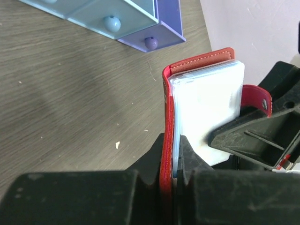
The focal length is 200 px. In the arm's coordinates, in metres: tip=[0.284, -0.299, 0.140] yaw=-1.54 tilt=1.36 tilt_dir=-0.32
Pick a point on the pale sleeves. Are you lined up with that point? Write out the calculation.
Pale sleeves: pixel (201, 93)
Going straight down, the gripper lands at: (68, 148)
Offset right in the image ~ 0.005 m
Offset up in the image ~ 0.032 m
Image right, in the arm's axes = (cos(yaw), sin(yaw)) = (cos(-1.54), sin(-1.54)) = (0.031, -1.000)
Image up, in the arm's axes = (-sin(yaw), cos(yaw)) = (1.000, 0.031)
Move = offset right * image right + offset up * image up = 0.005 * (0.031, -1.000) + 0.032 * (1.000, 0.031) = (0.032, -0.004) m
Goal = tip + move = (0.284, -0.299) + (0.032, -0.004) = (0.316, -0.303) m
Distance to move = sqrt(0.032**2 + (-0.004)**2) = 0.032 m
Lined up (within 0.02 m)? 0.032 >= 0.02, so no
